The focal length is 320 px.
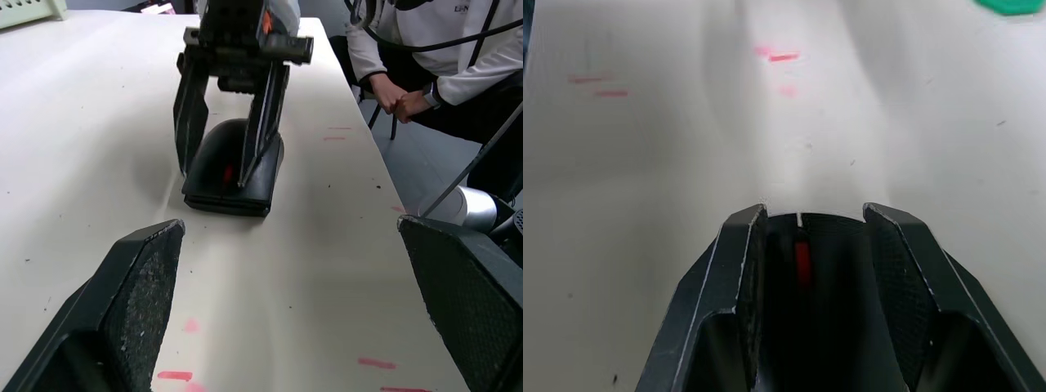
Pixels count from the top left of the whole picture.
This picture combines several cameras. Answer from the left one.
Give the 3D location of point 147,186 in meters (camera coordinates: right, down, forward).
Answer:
(-0.082, -0.007, 0.232)

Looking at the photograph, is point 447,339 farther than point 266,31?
No

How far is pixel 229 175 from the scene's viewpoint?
0.682ft

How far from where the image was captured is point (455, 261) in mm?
74

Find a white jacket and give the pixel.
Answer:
(441,58)

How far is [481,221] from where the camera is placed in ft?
1.265

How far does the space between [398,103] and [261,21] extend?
0.869m

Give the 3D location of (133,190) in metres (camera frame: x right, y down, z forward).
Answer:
(-0.093, -0.004, 0.230)

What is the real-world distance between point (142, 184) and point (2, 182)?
0.352ft

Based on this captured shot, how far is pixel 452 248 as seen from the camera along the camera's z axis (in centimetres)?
7.6

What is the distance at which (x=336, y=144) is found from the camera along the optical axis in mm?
281

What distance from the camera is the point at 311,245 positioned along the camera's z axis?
0.628ft

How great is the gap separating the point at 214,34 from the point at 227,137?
0.068m

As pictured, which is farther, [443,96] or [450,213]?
[443,96]

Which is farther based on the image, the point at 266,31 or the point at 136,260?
the point at 266,31

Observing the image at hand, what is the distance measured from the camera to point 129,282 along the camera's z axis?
0.064 m

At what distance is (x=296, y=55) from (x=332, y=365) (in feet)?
0.535

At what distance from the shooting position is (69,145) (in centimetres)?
27.6
